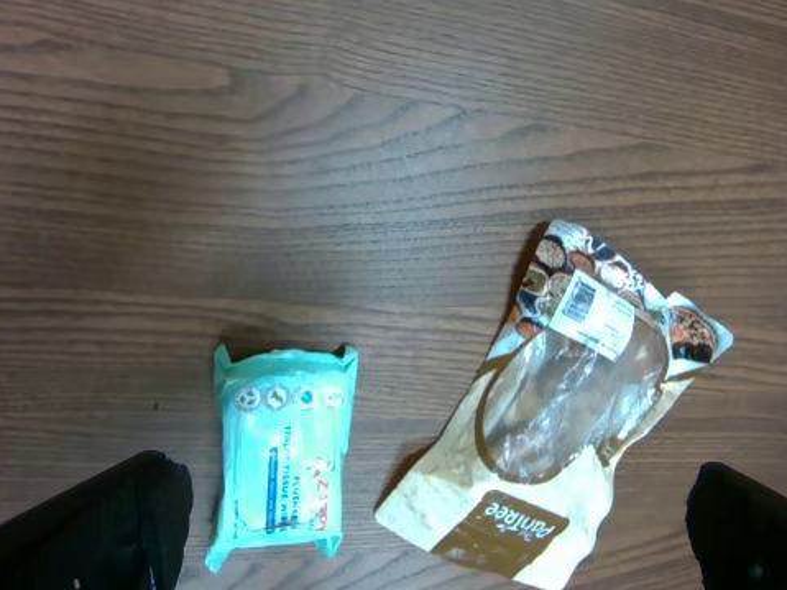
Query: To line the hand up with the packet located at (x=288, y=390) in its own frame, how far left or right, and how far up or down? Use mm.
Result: left: 80, then down: 103
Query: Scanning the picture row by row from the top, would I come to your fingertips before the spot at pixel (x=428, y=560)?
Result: yes
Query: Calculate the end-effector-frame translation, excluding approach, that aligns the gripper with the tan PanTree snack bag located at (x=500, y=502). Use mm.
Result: right: 41, then down: 189
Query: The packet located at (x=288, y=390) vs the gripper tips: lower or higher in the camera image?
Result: higher
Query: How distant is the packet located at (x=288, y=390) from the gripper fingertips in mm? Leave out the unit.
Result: 213
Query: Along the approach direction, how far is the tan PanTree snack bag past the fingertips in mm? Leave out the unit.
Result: 171
